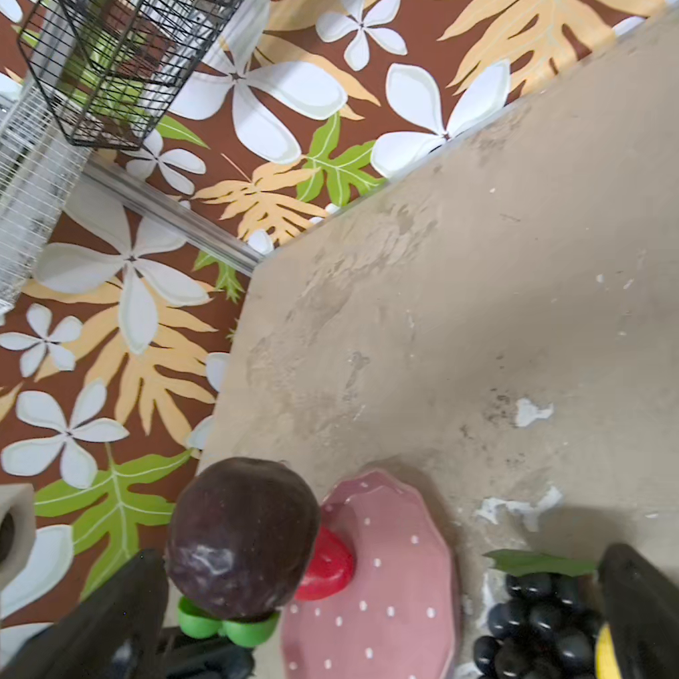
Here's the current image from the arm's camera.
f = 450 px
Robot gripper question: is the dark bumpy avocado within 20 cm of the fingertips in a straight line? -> yep
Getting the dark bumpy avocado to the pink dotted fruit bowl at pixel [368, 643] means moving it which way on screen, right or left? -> right
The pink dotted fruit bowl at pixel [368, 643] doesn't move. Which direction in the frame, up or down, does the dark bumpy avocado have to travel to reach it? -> down
